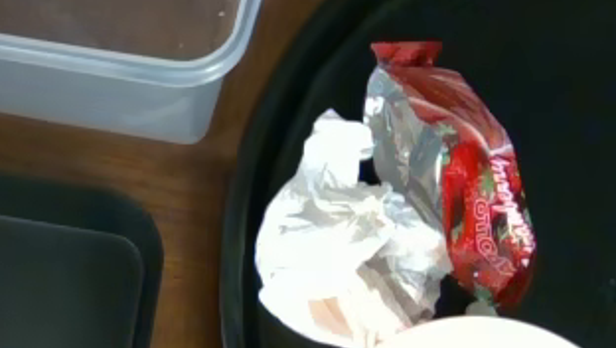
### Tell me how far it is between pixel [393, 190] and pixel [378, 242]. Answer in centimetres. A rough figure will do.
~2 centimetres

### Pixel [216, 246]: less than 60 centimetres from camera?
yes

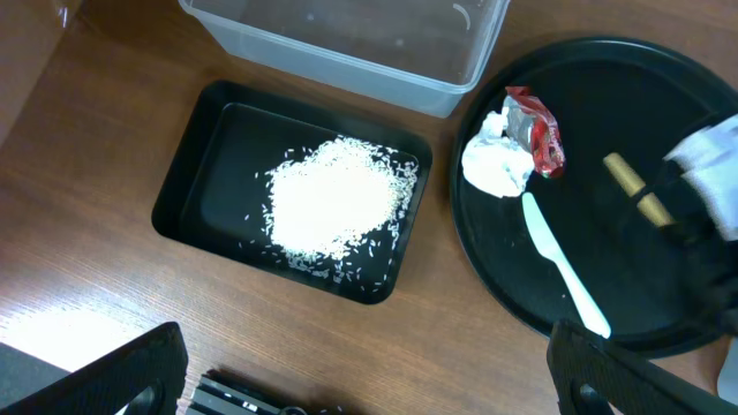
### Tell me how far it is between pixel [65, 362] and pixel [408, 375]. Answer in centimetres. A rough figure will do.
~38 centimetres

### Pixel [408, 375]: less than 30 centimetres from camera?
no

